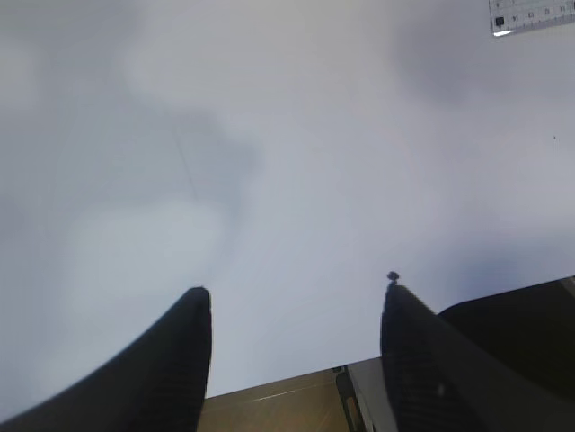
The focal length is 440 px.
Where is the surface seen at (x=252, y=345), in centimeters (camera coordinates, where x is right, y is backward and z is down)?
(-2.5, -32.0, 10.4)

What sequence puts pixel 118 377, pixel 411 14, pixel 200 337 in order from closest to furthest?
pixel 118 377, pixel 200 337, pixel 411 14

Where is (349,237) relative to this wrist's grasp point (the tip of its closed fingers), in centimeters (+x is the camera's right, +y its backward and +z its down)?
(4.1, -19.1, -0.6)

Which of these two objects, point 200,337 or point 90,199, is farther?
point 90,199

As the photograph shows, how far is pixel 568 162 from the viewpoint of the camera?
1.001 ft

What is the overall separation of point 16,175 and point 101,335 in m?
0.13

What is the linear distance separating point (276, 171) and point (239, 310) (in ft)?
0.34

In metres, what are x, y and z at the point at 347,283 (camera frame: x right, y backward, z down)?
(0.042, -0.314, 0.059)

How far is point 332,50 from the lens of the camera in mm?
301

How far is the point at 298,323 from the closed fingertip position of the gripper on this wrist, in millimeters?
205

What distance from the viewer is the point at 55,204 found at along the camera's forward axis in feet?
1.03

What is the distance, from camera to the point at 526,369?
12.50 inches

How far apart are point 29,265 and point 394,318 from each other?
0.30 meters

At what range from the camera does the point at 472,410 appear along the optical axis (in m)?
0.07

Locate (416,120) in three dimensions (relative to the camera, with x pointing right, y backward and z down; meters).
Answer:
(0.088, -0.304, -0.055)

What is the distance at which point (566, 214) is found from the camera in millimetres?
308

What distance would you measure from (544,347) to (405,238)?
0.13 m

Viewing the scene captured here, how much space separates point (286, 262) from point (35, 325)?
7.34 inches

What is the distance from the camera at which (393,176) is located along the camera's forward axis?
30.7 cm

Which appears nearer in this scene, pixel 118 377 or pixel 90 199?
pixel 118 377

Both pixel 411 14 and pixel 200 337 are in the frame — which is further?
pixel 411 14

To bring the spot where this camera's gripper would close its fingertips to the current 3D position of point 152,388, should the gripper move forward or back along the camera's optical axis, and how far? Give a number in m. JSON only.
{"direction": "back", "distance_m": 0.047}

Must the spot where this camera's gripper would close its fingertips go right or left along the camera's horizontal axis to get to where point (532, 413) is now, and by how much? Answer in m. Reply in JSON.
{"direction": "right", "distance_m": 0.033}

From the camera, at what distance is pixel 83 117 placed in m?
0.31

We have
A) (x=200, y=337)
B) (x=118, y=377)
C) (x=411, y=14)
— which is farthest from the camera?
(x=411, y=14)

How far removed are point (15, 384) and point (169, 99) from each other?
0.24 meters

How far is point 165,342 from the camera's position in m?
0.09
